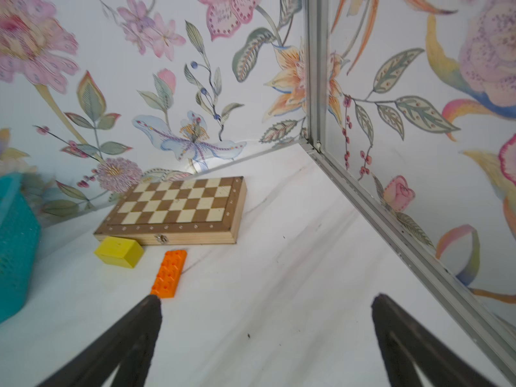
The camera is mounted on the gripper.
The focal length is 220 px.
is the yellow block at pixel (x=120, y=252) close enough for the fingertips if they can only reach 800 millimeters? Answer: yes
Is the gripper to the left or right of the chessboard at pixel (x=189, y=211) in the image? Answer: right
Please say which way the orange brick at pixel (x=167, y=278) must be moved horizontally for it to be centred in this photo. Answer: right
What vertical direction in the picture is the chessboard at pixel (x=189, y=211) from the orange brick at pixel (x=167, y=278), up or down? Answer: up
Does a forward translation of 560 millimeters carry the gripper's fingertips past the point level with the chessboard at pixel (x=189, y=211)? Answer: yes
